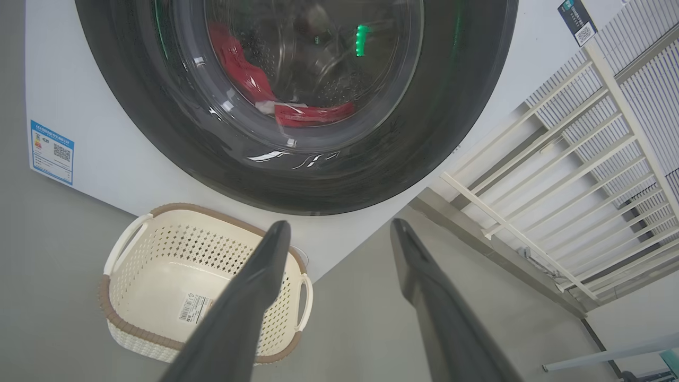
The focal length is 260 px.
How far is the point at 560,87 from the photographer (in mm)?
1157

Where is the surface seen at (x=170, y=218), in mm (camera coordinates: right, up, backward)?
(-290, -25, -439)

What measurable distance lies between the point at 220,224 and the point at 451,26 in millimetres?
493

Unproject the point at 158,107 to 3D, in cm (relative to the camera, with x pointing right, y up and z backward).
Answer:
(-25.3, 13.5, -35.5)

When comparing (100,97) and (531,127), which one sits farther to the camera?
(531,127)

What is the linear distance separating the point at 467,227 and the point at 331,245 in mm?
1342

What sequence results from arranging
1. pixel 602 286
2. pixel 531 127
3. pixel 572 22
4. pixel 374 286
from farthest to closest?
pixel 602 286 → pixel 531 127 → pixel 374 286 → pixel 572 22

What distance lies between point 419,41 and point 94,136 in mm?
492

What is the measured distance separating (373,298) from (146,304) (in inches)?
24.52

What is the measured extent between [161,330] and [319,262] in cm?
31.3

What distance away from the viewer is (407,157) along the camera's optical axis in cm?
38.9

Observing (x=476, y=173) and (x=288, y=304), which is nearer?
(x=288, y=304)

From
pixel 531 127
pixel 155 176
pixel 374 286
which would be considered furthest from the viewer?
pixel 531 127

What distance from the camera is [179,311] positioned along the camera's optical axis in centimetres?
46.1

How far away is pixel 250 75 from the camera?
0.39 meters

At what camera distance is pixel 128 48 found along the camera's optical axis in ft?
0.99

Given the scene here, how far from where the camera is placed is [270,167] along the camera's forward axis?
0.43m

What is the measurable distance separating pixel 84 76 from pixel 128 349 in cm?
40.3

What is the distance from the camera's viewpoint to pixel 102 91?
1.123 feet

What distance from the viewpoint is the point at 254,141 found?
0.42 metres

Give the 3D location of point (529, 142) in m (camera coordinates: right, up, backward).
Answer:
(1.045, 0.340, -1.398)

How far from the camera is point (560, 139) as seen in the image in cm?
135.3

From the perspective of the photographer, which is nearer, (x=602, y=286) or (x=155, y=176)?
(x=155, y=176)
